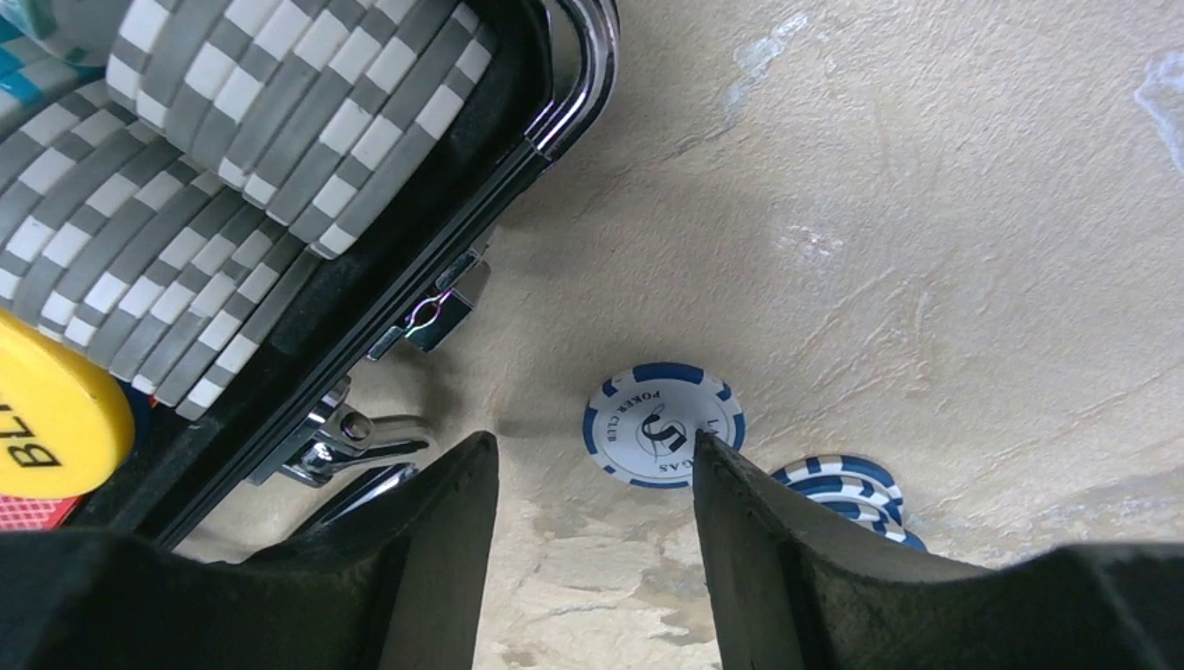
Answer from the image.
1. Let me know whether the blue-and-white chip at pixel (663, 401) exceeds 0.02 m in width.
Yes
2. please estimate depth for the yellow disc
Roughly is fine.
0.11 m
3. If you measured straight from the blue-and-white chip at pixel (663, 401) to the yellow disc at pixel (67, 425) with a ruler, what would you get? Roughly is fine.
0.12 m
